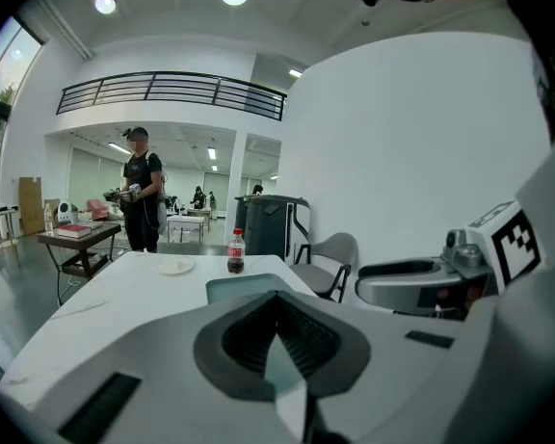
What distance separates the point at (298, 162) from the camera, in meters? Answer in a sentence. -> The range from the camera to the point at (298, 162) is 2.17 m.
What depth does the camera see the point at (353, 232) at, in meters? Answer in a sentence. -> In camera coordinates, the point at (353, 232) has a depth of 1.25 m.
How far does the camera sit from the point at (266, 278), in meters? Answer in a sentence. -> The point at (266, 278) lies at roughly 0.48 m from the camera.
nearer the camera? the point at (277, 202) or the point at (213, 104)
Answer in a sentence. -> Of the two, the point at (277, 202) and the point at (213, 104), the one nearest the camera is the point at (277, 202).
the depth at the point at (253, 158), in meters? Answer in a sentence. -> Along the camera's viewing axis, the point at (253, 158) is 4.45 m out.
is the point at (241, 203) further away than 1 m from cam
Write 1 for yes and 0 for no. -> 1
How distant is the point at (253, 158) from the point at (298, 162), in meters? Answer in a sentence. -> The point at (298, 162) and the point at (253, 158) sit about 2.77 m from each other.
